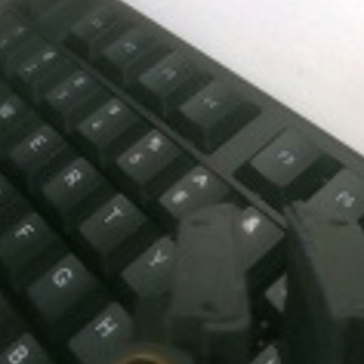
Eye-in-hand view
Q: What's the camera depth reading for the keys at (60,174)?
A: 18 cm
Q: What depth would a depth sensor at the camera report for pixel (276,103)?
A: 18 cm
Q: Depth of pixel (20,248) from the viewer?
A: 17 cm
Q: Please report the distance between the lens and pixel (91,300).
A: 15 cm
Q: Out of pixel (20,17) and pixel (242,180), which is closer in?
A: pixel (242,180)
